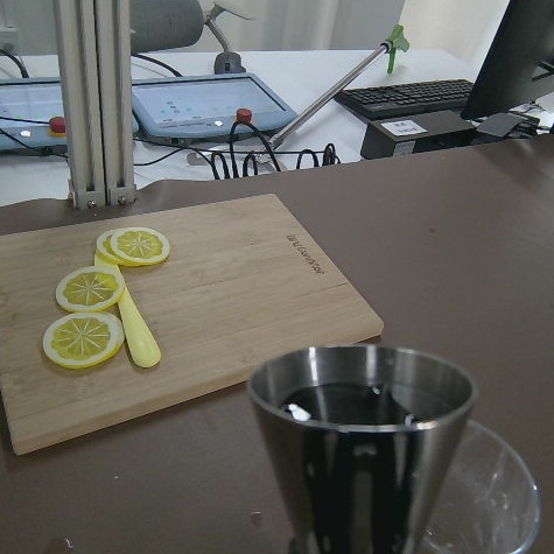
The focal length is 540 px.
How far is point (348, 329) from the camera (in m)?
0.519
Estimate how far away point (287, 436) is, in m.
0.202
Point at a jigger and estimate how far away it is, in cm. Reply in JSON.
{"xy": [338, 472], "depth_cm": 19.9}
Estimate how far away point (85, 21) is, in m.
0.481
